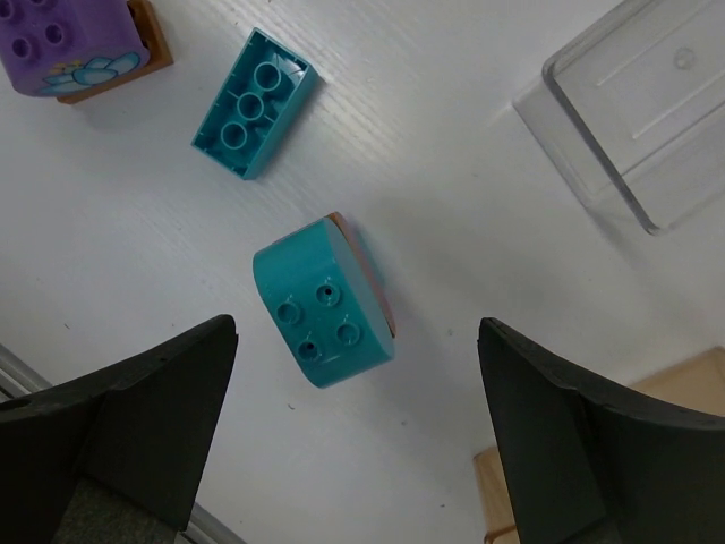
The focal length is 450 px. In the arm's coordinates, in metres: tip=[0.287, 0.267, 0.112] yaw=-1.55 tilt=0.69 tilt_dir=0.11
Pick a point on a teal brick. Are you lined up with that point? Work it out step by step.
Teal brick: at (323, 306)
Where the gripper would land, going straight down: (359, 315)
Gap right in the image: about -0.012 m
Gap up in the image: about 0.004 m
Image right, in the arm's axes = (cos(yaw), sin(yaw)) = (cos(-1.55), sin(-1.55)) = (0.021, -1.000)
Image up, in the arm's axes = (-sin(yaw), cos(yaw)) = (1.000, 0.021)
Move = gap right * image right + gap up * image up = -0.012 * (0.021, -1.000) + 0.004 * (1.000, 0.021) = (0.004, 0.012) m
New position = tip + move = (0.287, 0.267) + (0.004, 0.012) = (0.291, 0.279) m
Length of the move = sqrt(0.004^2 + 0.012^2) = 0.013 m
Lined up (within 0.02 m)? 0.013 < 0.02, so yes
